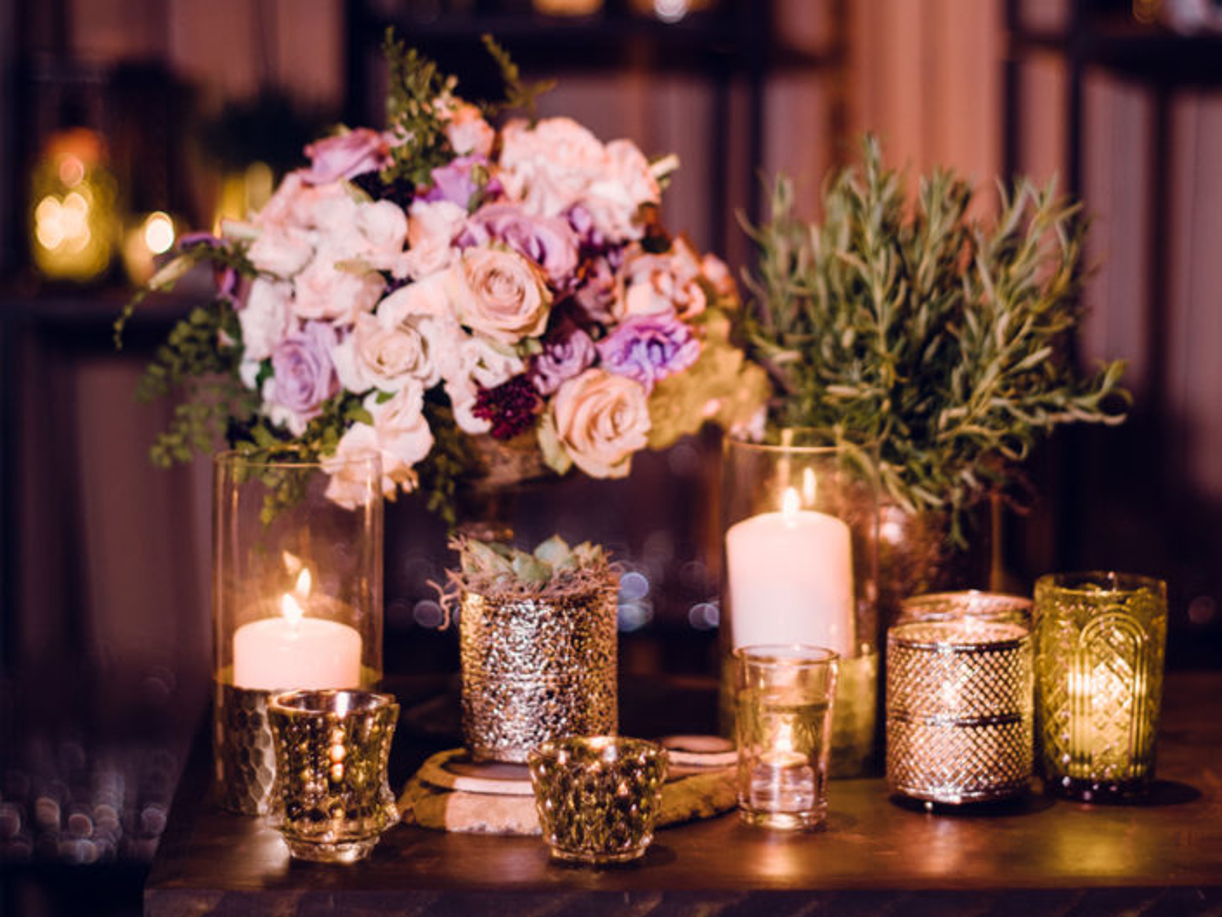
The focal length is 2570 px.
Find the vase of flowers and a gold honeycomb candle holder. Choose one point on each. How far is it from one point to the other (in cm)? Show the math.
Vase of flowers: pixel (458, 302), depth ≈ 149.4 cm
Gold honeycomb candle holder: pixel (959, 709), depth ≈ 143.0 cm
Difference across the image ≈ 36.5 cm
Depth difference = 149.4 - 143.0 = 6.4 cm
Total distance = sqrt(difference across the image^2 + depth difference^2) = sqrt(36.5^2 + 6.4^2) = 37.1 cm
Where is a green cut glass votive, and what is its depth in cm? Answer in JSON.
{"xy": [1099, 682], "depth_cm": 145.8}
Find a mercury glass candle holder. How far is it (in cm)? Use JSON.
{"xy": [288, 600], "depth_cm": 147.1}
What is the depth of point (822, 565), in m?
1.515
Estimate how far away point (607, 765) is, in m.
1.342
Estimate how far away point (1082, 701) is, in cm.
146.1
